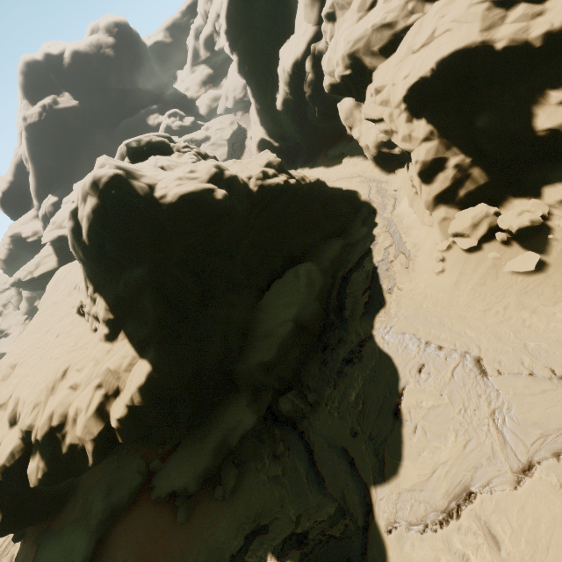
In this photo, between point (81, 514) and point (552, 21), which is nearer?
point (552, 21)

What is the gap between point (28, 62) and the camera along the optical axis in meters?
69.3

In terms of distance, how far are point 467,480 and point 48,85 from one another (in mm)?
102776

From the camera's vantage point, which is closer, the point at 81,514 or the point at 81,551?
the point at 81,551

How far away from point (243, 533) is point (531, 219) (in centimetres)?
1514

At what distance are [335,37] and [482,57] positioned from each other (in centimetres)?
917

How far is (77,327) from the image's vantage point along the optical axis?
562 inches

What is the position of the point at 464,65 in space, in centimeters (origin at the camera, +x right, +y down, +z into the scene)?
(713, -839, 1094)

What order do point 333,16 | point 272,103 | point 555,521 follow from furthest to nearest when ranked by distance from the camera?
point 272,103 → point 333,16 → point 555,521

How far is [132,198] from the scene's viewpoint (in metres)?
10.5

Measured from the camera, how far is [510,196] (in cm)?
1112

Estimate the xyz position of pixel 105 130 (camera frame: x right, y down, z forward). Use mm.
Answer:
(-44186, -37985, 70875)

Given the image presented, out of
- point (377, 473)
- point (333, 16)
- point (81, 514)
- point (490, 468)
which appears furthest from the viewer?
point (333, 16)

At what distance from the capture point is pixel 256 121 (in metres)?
43.1

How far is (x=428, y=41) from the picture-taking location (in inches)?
474

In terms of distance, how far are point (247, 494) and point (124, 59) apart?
98.4m

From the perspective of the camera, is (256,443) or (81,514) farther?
(81,514)

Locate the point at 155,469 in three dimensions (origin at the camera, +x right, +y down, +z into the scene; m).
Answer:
(-5.46, 8.22, 12.27)

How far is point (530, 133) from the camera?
33.2ft

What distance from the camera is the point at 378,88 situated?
45.0ft

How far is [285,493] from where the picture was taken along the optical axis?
32.3 feet

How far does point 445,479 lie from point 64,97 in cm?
9538

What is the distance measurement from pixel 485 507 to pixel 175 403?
10.1 metres
